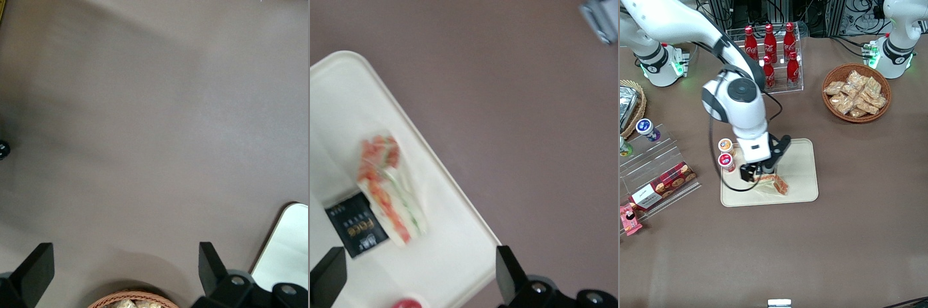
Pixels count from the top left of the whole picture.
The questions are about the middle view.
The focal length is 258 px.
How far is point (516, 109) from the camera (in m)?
0.392
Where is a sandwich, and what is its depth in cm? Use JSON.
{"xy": [387, 192], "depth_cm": 33.7}
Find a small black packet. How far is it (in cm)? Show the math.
Position in the image: (357, 228)
Edge pixels: (343, 201), (370, 249)
Size in pixels = sqrt((370 - 343)^2 + (249 - 201)^2) = 55 px
True size ≈ 7.0 cm
Distance = focal length * true size / size in pixels = 258 * 7.0 / 55 = 32.8 cm
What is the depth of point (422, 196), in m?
0.363
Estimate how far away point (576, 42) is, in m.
0.411
